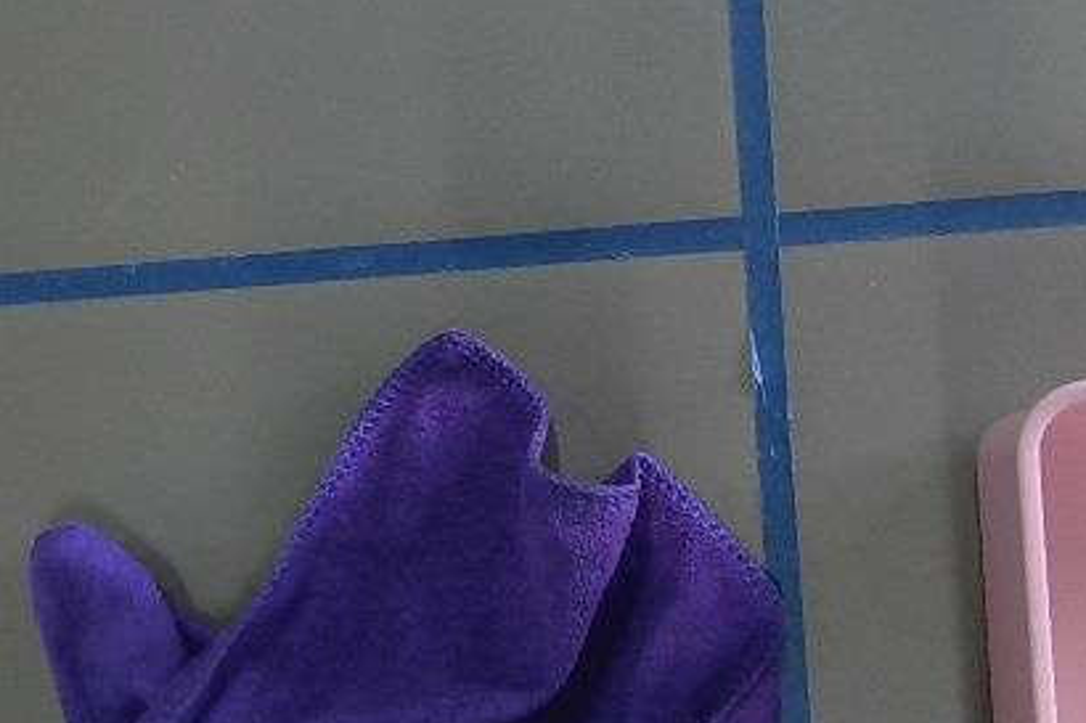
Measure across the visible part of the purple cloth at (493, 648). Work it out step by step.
Physical span ≈ 21.8 cm
Opposite edges: (46, 648), (777, 648)
Span in the image = 777 - 46 = 731 px
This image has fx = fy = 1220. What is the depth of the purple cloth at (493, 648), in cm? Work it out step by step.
Distance = focal length * physical span / span in the image = 1220 * 21.8 / 731 = 36.4 cm
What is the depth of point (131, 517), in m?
0.375
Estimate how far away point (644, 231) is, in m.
0.362
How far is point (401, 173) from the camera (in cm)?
37.0
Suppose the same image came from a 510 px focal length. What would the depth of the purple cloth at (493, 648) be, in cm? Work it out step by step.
Distance = focal length * physical span / span in the image = 510 * 21.8 / 731 = 15.2 cm
